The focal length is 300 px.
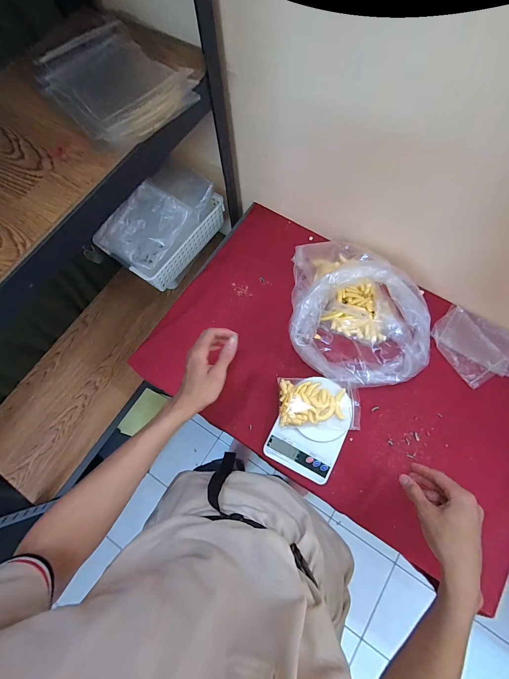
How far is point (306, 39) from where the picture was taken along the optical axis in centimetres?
49.8

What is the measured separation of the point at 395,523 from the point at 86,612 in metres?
0.505

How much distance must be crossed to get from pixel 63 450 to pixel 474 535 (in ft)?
2.929

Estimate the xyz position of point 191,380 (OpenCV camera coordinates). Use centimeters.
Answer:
(-9.8, 6.3, 46.2)

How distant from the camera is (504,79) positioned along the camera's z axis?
50.2 centimetres

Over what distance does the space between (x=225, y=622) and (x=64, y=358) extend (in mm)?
833

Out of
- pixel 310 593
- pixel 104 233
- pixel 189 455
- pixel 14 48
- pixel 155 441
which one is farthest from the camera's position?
pixel 189 455

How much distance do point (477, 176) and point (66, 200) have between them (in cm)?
71.0

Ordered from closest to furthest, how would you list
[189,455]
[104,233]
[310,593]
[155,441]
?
[310,593], [155,441], [104,233], [189,455]

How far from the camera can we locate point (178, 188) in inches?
28.29

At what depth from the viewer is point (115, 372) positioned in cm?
84.8

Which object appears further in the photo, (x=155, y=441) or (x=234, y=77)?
(x=234, y=77)

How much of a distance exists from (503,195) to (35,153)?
31.60 inches

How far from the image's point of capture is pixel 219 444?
1.418m

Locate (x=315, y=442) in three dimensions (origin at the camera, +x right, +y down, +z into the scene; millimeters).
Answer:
(115, 193, 558)

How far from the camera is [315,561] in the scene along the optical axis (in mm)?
417

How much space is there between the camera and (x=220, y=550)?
359 mm

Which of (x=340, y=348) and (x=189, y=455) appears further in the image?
(x=189, y=455)

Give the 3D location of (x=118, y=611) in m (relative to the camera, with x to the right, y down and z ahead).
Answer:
(-0.103, 0.206, 0.225)

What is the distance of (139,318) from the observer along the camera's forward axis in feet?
2.913

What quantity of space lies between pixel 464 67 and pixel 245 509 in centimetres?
81.5

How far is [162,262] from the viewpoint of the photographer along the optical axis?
72.7 cm

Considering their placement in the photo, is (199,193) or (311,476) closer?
(311,476)
